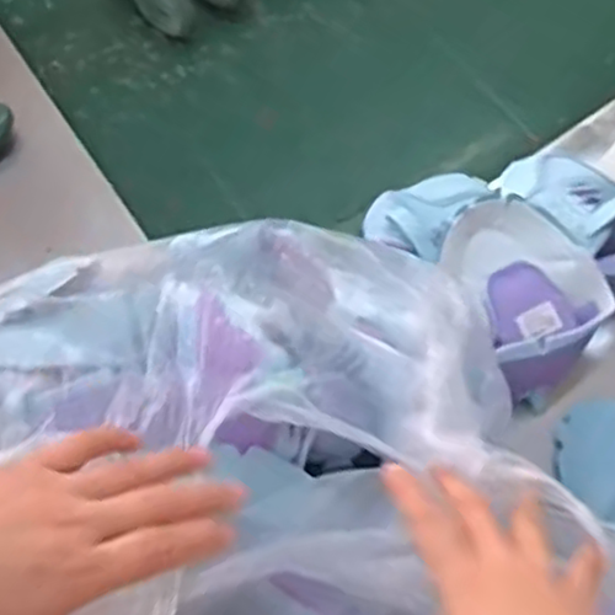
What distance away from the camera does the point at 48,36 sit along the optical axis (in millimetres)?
868

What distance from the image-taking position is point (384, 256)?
58.3cm

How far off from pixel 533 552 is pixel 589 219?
0.378 m

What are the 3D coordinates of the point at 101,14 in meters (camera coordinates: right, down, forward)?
(-0.238, -0.339, 0.888)

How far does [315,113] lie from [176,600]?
56.1 cm

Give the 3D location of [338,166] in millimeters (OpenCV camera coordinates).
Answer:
(32, -154, 866)

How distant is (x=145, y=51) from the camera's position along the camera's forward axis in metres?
0.873

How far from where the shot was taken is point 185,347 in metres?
0.519

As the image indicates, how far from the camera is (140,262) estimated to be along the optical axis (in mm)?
607

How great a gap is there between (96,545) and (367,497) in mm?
187

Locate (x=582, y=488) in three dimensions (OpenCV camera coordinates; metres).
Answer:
(0.212, 0.135, 0.693)

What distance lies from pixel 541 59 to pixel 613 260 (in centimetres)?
31.1

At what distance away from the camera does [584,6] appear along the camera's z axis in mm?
957

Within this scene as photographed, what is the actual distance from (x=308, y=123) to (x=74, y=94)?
0.835 ft

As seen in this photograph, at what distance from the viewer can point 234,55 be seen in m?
0.887

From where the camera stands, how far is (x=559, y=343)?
27.61 inches

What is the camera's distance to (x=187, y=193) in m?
0.823
